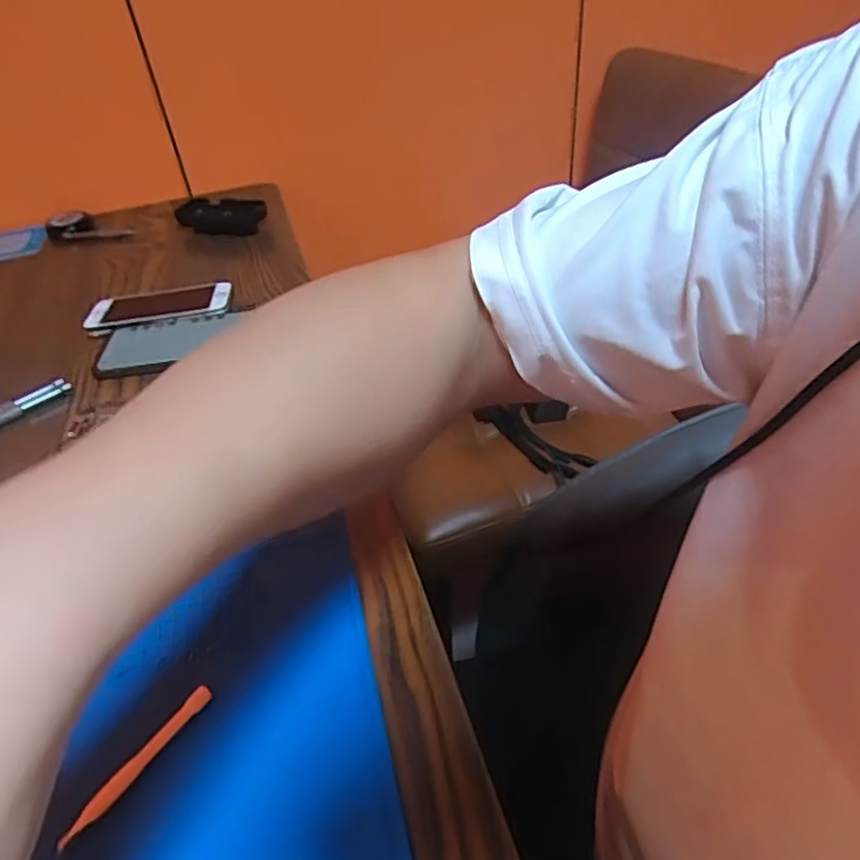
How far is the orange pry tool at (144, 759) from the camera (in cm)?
30.5
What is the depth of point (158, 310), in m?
0.631
